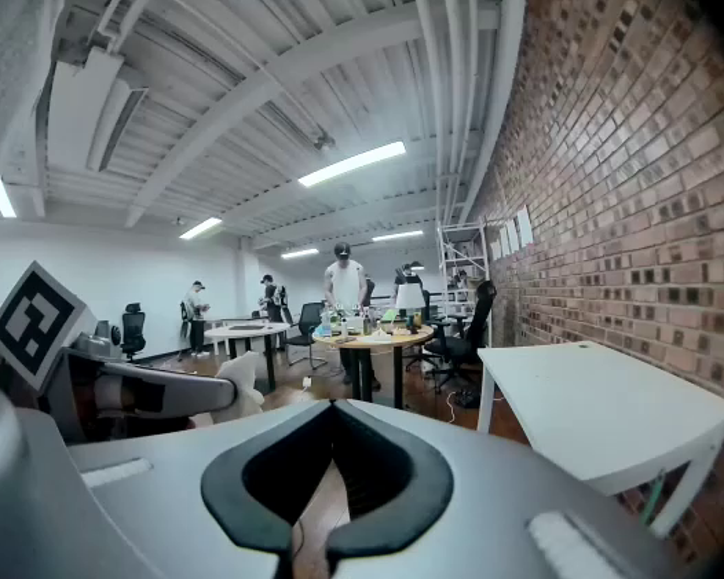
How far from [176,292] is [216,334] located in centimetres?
281.8

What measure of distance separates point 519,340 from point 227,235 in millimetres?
5882

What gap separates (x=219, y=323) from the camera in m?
3.513

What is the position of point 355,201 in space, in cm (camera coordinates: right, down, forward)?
(-9.9, -177.6, 401.0)

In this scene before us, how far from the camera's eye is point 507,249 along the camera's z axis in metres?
1.913

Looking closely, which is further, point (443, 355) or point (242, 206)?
point (242, 206)

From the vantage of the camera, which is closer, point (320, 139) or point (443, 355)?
point (320, 139)

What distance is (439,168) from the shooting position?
7.940 feet

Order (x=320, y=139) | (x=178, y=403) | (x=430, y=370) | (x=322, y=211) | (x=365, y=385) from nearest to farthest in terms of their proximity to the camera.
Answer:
(x=178, y=403) → (x=365, y=385) → (x=320, y=139) → (x=430, y=370) → (x=322, y=211)

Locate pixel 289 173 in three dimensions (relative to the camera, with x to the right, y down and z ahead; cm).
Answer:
(-106.0, -178.2, 280.8)

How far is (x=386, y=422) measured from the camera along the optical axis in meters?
0.079

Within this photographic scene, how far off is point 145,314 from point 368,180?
4668 millimetres

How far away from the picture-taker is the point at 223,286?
169.08 inches

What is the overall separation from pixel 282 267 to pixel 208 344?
2.549m

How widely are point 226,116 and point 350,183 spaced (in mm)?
2304

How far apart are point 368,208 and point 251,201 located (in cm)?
231.5

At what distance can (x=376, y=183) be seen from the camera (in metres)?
3.410

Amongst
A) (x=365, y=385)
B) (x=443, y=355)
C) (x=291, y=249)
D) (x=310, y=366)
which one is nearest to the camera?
(x=365, y=385)

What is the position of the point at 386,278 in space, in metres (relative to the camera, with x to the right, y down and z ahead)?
(0.571, -0.261, 4.904)

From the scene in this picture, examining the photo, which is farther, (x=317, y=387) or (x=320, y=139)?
(x=317, y=387)

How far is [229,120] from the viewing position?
1302mm

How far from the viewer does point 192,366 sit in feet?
8.883

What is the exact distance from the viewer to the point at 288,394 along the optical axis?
2038 millimetres
